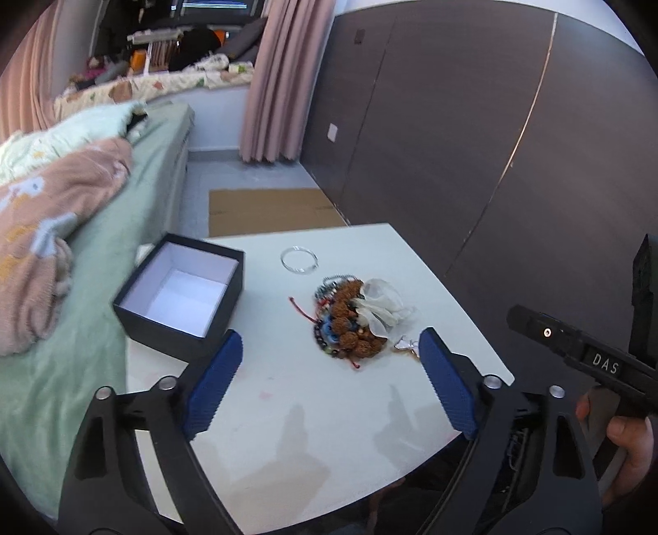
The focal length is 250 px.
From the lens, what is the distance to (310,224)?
1.237 meters

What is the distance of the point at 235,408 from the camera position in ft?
0.631

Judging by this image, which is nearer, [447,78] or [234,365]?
[234,365]

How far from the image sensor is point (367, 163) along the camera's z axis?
3.602 feet

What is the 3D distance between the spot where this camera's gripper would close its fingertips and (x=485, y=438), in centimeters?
9.6

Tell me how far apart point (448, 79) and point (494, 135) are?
0.916 ft

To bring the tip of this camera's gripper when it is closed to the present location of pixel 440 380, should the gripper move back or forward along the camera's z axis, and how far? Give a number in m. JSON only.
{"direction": "back", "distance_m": 0.050}

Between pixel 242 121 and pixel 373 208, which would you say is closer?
pixel 373 208

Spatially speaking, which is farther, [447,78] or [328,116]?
[328,116]

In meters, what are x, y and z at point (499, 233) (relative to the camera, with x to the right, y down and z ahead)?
(0.478, -0.086, 0.591)

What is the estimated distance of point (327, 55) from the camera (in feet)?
4.107

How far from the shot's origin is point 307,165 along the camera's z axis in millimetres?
1694

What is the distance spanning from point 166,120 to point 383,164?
985mm

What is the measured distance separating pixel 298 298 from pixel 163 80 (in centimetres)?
171.3

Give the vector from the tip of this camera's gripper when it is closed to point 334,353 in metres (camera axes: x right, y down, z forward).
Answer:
(0.007, 0.060, 0.129)

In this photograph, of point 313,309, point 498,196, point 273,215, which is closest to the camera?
point 313,309

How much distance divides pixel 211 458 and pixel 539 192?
0.784 metres

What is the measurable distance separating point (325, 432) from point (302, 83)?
1746mm

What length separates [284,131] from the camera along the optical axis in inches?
60.83

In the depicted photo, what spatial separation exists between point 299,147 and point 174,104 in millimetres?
942

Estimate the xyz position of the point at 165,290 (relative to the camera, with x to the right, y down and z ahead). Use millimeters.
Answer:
(-198, 32, 259)

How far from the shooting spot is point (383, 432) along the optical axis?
8.02 inches

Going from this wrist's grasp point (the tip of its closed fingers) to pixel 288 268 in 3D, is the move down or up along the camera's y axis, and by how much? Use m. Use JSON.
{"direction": "up", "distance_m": 0.029}

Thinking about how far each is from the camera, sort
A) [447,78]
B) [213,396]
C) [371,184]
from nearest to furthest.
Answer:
[213,396]
[447,78]
[371,184]

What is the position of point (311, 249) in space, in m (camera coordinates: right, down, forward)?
(-0.027, -0.023, 0.383)

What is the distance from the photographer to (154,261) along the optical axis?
0.768ft

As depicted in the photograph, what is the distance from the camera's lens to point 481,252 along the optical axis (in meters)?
0.654
